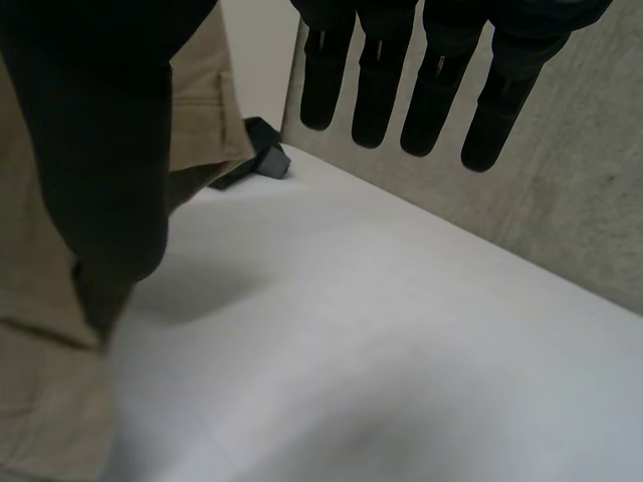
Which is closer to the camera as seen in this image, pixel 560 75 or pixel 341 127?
pixel 560 75

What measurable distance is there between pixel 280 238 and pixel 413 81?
417 millimetres

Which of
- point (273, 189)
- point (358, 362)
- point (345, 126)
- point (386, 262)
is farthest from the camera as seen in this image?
point (345, 126)

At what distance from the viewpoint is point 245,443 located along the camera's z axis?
23.8 centimetres

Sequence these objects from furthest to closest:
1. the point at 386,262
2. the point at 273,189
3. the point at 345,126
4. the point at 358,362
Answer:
the point at 345,126
the point at 273,189
the point at 386,262
the point at 358,362

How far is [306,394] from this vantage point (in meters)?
0.281

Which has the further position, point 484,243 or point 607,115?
point 484,243

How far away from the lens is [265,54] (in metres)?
0.855

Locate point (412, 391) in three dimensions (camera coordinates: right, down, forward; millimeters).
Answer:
(73, 119, 305)

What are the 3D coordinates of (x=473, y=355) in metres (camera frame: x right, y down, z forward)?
(0.142, 0.108, 0.361)

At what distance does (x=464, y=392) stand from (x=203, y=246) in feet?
0.954

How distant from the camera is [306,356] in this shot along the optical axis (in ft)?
1.031

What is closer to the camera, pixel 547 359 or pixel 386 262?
pixel 547 359

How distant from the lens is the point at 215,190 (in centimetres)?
57.2

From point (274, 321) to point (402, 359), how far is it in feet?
0.372

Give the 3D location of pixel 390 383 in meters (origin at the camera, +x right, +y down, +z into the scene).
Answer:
(0.056, 0.113, 0.308)

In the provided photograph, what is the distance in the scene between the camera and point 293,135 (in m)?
0.954

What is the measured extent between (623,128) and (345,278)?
41.4cm

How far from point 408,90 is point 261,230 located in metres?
0.412

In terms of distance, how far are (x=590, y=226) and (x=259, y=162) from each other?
0.501 metres

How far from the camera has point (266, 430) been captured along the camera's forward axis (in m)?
0.249

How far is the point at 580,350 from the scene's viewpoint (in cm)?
40.8

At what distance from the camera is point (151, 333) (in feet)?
0.985
